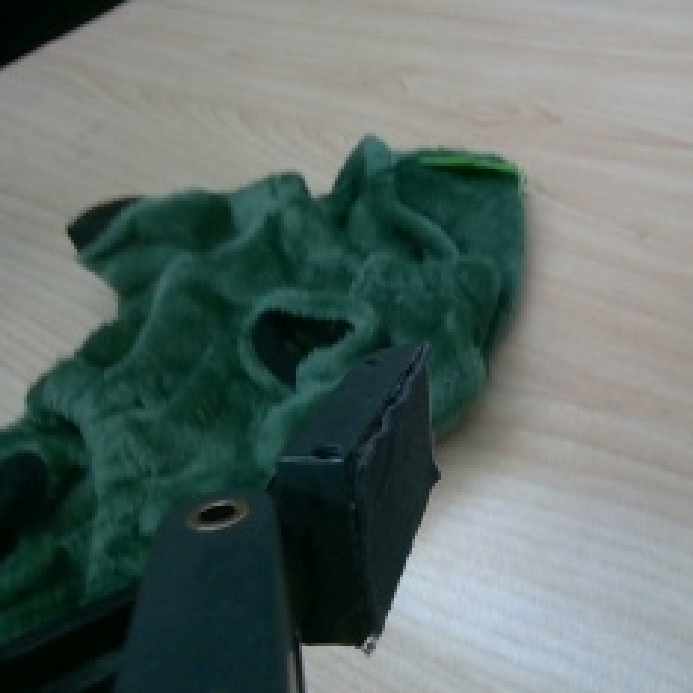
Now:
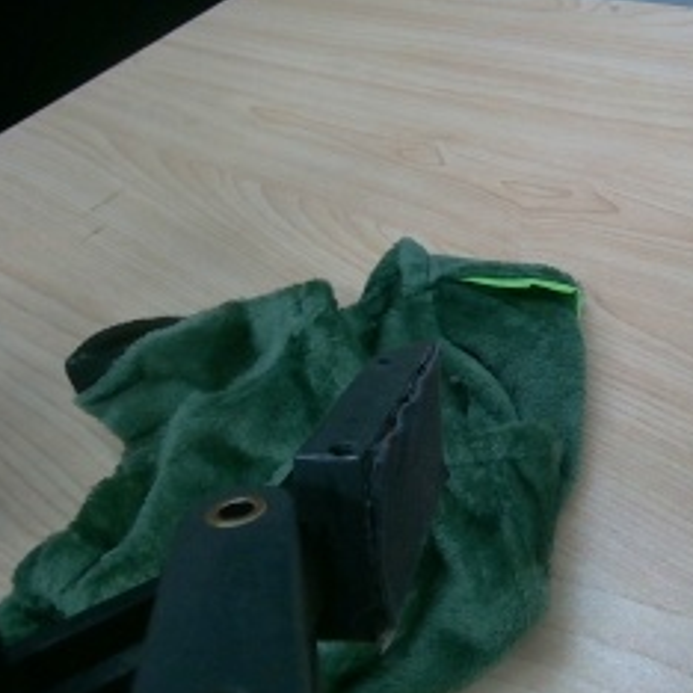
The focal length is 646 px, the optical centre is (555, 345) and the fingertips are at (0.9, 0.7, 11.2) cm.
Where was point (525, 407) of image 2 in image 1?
[470, 250]
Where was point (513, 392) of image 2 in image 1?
[462, 244]
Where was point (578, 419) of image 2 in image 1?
[517, 266]
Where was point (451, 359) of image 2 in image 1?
[408, 220]
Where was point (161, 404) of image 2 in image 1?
[152, 263]
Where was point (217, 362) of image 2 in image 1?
[202, 230]
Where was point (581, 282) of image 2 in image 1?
[525, 172]
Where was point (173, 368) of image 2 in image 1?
[163, 231]
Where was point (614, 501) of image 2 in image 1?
[548, 334]
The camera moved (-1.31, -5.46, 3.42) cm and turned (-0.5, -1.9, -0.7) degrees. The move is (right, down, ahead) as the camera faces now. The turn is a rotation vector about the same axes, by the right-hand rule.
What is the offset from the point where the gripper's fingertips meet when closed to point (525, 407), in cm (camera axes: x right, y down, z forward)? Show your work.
Same point in image 1: (470, 250)
Lens distortion: small
Without the rotation = (470, 250) rotated by (0.5, 1.9, 0.7) degrees = (493, 244)
Shift in y = 244 - 407 = -163 px
Pixels from centre = 244 - 345 = -101 px
Depth = (focal length * move down - pixels from centre * move ahead) / shift = (646 * (-5.46) - (-101) * 3.42) / (-163) = (-3527.16 - (-345.42)) / (-163) = -3181.74 / (-163) = 19.5 cm
Right of the camera = (x - centre x) * depth / focal length = (525 - 555) * 19.5 / 646 = -0.9 cm
Down from the camera = (y - centre y) * depth / focal length = (407 - 345) * 19.5 / 646 = 1.9 cm
From the fingertips = (right, down, depth) - fingertips = (-0.9, 1.9, 19.5) - (0.9, 0.7, 11.2) = (-1.8, 1.2, 8.3) cm
Would the fingertips close on that exact spot? no
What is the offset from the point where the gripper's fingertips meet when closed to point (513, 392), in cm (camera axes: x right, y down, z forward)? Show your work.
Same point in image 1: (462, 244)
Lens distortion: small
Without the rotation = (462, 244) rotated by (0.5, 1.9, 0.7) degrees = (485, 238)
Shift in y = 238 - 392 = -154 px
Pixels from centre = 238 - 345 = -107 px
Depth = (focal length * move down - pixels from centre * move ahead) / shift = (646 * (-5.46) - (-107) * 3.42) / (-154) = (-3527.16 - (-365.94)) / (-154) = -3161.22 / (-154) = 20.5 cm
Right of the camera = (x - centre x) * depth / focal length = (513 - 555) * 20.5 / 646 = -1.3 cm
Down from the camera = (y - centre y) * depth / focal length = (392 - 345) * 20.5 / 646 = 1.5 cm
From the fingertips = (right, down, depth) - fingertips = (-1.3, 1.5, 20.5) - (0.9, 0.7, 11.2) = (-2.2, 0.8, 9.3) cm
Would the fingertips close on that exact spot? no
